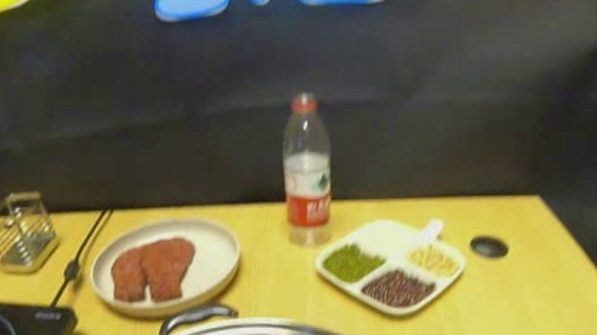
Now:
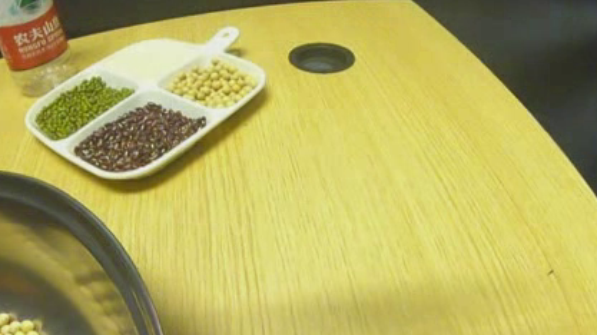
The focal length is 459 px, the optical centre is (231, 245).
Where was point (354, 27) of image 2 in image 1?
[506, 222]
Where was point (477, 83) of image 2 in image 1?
[579, 264]
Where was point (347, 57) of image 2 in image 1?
[504, 247]
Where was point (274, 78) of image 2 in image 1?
[466, 260]
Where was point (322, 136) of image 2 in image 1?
[498, 295]
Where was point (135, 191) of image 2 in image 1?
[400, 316]
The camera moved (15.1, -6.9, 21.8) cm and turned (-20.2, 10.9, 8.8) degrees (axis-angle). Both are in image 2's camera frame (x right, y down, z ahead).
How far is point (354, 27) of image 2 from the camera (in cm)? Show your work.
Match in image 1: (506, 222)
Lens distortion: too large to triangulate
Depth ≈ 39.0 cm
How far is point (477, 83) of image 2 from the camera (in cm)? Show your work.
Match in image 1: (579, 264)
Lens distortion: too large to triangulate
Depth ≈ 31.1 cm
